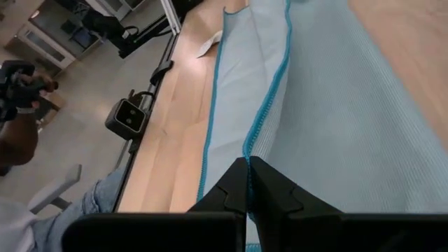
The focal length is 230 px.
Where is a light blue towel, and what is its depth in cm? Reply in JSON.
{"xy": [338, 130], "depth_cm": 17.1}
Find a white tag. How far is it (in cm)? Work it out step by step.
Location: (215, 38)
Opposite edges: (196, 55), (222, 33)
Span in pixels = √((222 − 196)² + (55 − 33)²) = 34 px
Actual span ≈ 5.9 cm
Depth = focal length × actual span ÷ span in pixels = 230 × 5.9 ÷ 34 = 39.9 cm
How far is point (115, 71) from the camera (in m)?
3.62
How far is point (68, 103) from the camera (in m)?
4.10
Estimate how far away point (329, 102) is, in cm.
19.0
